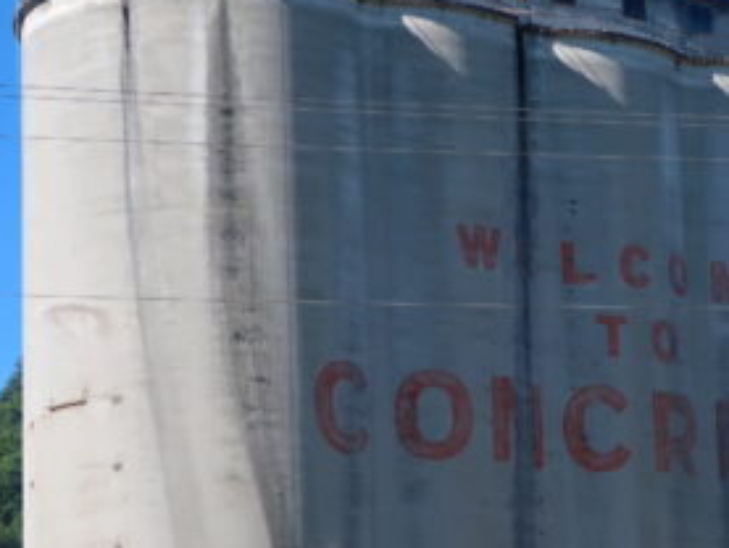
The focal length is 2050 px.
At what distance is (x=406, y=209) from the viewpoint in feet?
161

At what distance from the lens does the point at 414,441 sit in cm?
4760

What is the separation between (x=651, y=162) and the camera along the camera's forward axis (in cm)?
5307

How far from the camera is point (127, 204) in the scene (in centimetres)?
4679

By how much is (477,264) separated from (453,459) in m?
4.92

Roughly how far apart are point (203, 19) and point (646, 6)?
14624 mm

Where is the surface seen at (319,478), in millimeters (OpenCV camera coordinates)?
(-996, 4532, 45555)

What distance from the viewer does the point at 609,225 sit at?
51863 millimetres

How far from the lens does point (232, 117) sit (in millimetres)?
47155

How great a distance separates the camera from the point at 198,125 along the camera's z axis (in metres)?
47.1

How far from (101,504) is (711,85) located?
2087cm

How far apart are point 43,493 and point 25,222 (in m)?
6.78

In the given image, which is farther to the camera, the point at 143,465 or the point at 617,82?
the point at 617,82

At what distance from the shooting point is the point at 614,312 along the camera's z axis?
5138 cm

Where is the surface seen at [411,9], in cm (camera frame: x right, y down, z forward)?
(118, -651, 5082)

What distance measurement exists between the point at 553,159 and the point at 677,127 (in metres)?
4.54

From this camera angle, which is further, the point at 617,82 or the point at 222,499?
the point at 617,82

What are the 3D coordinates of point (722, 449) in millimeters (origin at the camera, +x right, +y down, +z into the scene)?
(9273, 4530, 52549)

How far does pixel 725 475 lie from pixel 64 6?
2025 cm

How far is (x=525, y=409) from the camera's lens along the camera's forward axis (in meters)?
49.5
